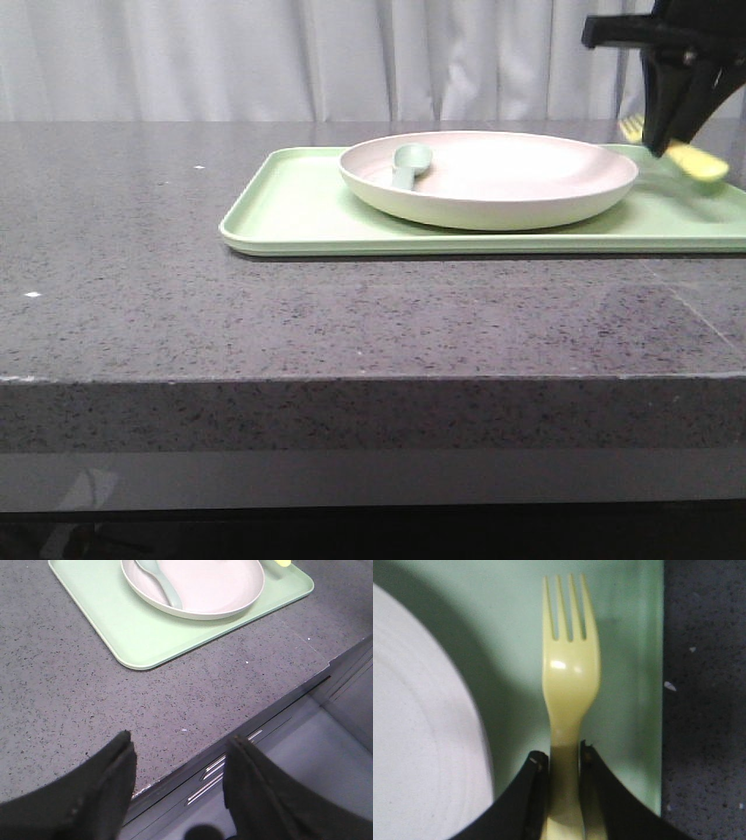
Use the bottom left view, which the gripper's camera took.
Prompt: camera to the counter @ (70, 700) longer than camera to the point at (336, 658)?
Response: No

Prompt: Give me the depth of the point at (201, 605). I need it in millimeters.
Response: 431

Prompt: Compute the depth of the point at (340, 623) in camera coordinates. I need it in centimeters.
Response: 46.1

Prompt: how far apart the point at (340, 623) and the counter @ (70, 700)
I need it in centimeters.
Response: 41.8

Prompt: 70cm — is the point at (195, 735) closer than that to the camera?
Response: Yes

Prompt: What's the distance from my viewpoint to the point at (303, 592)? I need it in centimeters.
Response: 48.6

